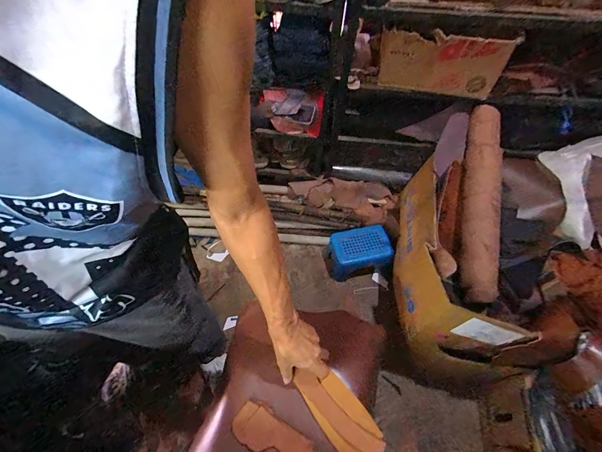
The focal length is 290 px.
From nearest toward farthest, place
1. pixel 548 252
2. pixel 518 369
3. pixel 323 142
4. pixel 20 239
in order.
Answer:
pixel 20 239 → pixel 518 369 → pixel 548 252 → pixel 323 142

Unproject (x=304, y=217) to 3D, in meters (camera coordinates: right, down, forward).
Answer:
(0.016, -0.040, 1.456)

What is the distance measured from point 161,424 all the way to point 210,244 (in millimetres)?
728

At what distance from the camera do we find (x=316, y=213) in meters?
1.440

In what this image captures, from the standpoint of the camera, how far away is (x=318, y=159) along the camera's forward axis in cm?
139.0

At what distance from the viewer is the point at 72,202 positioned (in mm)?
201

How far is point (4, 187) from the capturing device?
178 mm

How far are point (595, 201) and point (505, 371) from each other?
31.84 inches

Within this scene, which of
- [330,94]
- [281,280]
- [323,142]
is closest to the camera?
[281,280]

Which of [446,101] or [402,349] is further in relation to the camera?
[402,349]

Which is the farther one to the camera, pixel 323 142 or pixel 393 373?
pixel 323 142

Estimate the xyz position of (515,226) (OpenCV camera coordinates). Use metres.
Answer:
(0.786, 0.001, 1.065)

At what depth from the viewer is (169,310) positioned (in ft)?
1.941

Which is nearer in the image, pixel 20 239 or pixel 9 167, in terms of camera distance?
pixel 9 167

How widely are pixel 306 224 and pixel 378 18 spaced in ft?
2.834

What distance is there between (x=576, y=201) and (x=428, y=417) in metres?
0.927

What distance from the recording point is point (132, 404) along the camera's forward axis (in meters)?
1.022

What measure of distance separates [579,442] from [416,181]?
84.4 cm

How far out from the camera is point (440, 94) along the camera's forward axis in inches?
41.07

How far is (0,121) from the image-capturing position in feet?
0.474

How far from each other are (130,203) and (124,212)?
13mm

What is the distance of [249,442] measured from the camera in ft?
1.650

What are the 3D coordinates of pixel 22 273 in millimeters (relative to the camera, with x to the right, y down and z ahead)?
(-266, 45, 278)
